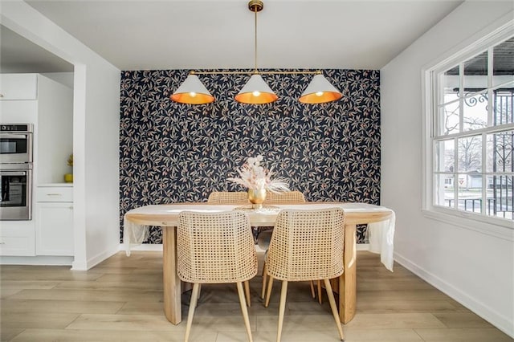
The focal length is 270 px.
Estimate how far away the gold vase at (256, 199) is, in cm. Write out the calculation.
Edges: (257, 188), (257, 208)
Actual size: about 17.2 cm
Size in the image = 208 - 188 = 20 px
Depth = focal length * actual size / size in the image = 270 * 17.2 / 20 = 232.2 cm
